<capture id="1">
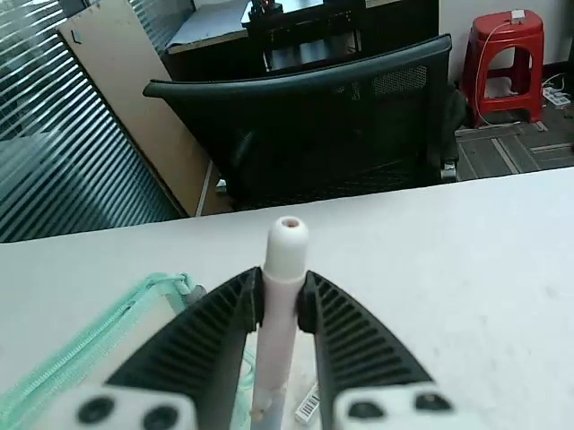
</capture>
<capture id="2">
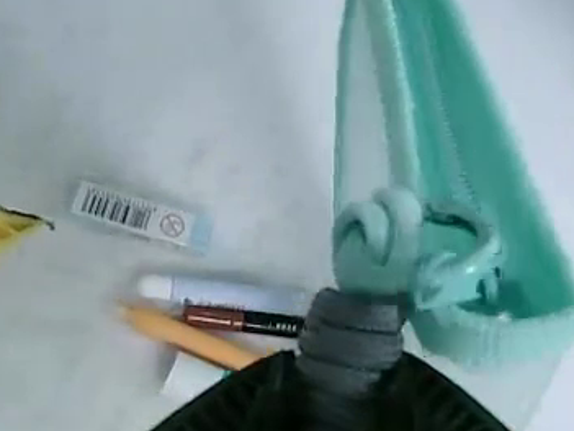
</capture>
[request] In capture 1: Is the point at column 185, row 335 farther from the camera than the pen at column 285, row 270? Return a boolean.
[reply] False
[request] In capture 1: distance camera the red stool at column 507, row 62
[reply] It's about 162.3cm away.
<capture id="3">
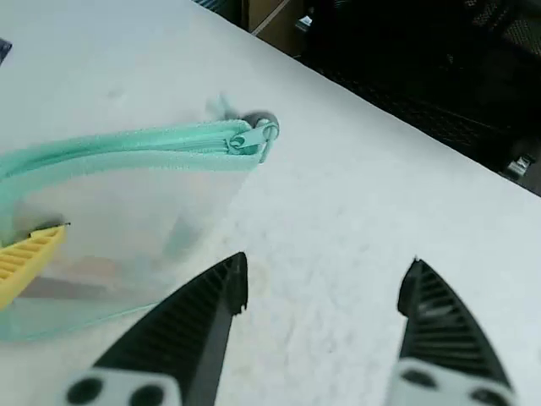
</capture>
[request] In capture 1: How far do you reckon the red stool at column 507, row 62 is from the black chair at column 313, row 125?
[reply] Estimated: 136.5cm.
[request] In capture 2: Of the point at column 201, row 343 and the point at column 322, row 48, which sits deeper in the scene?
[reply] I'd go with the point at column 322, row 48.
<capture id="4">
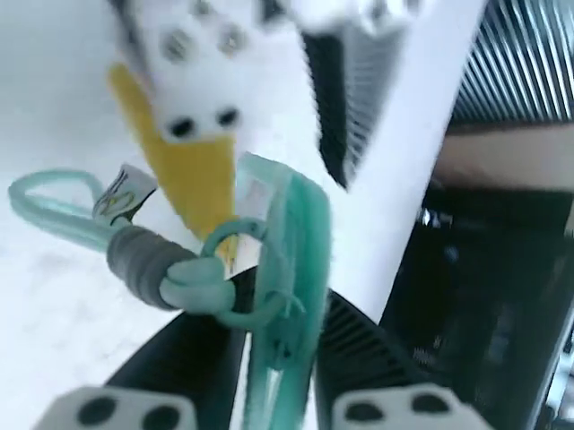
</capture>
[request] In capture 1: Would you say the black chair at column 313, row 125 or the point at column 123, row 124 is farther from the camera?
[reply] The point at column 123, row 124 is more distant.
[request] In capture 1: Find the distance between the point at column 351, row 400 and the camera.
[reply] It's about 7.7cm away.
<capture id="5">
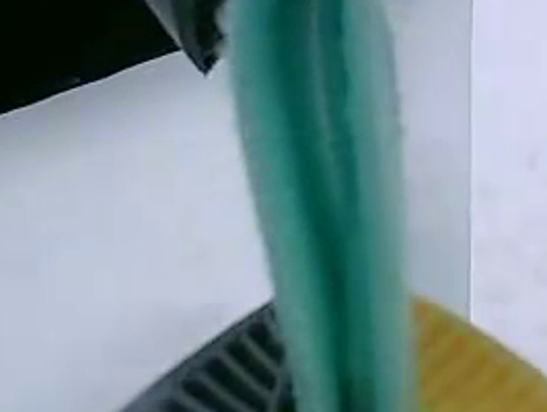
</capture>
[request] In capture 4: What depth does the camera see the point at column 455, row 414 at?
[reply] Roughly 7.6cm from the viewpoint.
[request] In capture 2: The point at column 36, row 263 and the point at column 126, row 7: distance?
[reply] It comes to 13.1cm.
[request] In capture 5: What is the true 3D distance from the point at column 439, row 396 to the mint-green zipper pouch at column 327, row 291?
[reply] They're about 1.8cm apart.
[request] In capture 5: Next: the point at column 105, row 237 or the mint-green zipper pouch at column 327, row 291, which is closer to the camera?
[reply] The nearer one is the mint-green zipper pouch at column 327, row 291.
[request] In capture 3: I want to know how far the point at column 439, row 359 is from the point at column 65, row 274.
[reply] Just about 35.0cm.
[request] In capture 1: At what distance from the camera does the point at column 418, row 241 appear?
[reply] Maybe 50.9cm.
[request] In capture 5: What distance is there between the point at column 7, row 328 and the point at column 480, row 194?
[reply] roughly 20.1cm
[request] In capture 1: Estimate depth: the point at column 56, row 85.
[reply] Roughly 97.5cm.
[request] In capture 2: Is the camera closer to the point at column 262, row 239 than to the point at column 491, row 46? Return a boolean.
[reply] True
